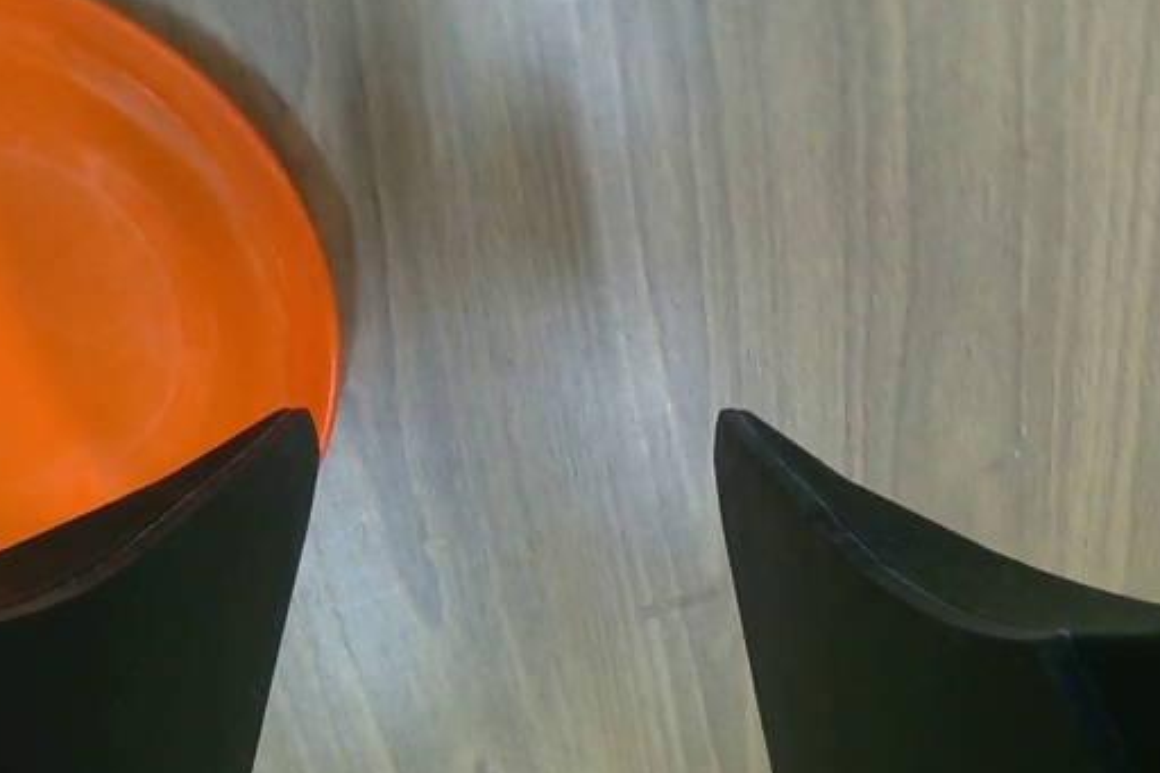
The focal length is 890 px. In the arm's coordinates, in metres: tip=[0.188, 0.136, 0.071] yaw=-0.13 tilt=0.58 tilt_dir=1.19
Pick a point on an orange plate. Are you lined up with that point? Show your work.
Orange plate: at (73, 268)
Going straight down, the gripper lands at: (482, 323)
Gap right in the picture: about -0.086 m
Gap up in the picture: about 0.017 m
Picture right, in the arm's axes = (cos(yaw), sin(yaw)) = (cos(-0.13), sin(-0.13)) = (0.992, -0.130)
Picture up, in the arm's axes = (-sin(yaw), cos(yaw)) = (0.130, 0.992)
Move = gap right * picture right + gap up * picture up = -0.086 * (0.992, -0.130) + 0.017 * (0.130, 0.992) = (-0.083, 0.028) m
New position = tip + move = (0.188, 0.136) + (-0.083, 0.028) = (0.105, 0.164) m
Distance to move = sqrt((-0.083)^2 + 0.028^2) = 0.088 m
Lined up (within 0.02 m)? 0.088 >= 0.02, so no
